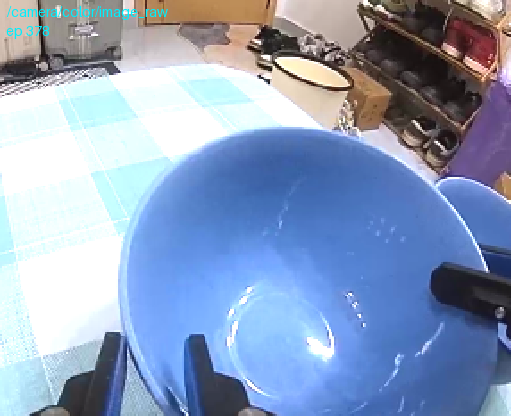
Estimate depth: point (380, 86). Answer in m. 1.8 metres
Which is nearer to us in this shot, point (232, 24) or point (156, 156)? Point (156, 156)
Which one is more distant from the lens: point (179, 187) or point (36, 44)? Point (36, 44)
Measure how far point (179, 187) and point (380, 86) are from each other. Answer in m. 1.9 metres
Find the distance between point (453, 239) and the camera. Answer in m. 0.2 metres
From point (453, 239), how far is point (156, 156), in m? 0.3 metres
